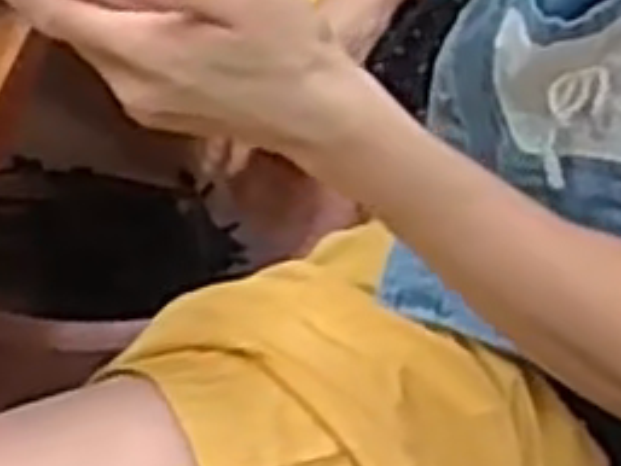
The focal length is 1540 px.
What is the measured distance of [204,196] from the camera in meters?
1.101

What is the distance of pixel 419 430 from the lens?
2.304ft

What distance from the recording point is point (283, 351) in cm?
69.9

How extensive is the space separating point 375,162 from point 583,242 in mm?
87

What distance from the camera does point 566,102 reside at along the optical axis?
71.1 centimetres

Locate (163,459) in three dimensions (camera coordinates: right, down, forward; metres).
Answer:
(-0.060, 0.093, 0.629)

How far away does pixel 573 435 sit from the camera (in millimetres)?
769

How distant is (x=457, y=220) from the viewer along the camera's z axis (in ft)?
2.007

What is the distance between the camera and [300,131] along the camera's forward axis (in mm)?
588

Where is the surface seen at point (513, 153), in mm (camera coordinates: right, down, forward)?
(96, -39, 766)

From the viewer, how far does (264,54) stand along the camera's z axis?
22.47 inches

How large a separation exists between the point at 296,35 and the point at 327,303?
0.196m

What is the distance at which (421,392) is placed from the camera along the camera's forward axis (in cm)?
70.7

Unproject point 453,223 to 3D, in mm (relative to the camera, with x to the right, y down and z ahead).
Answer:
(54, -4, 612)
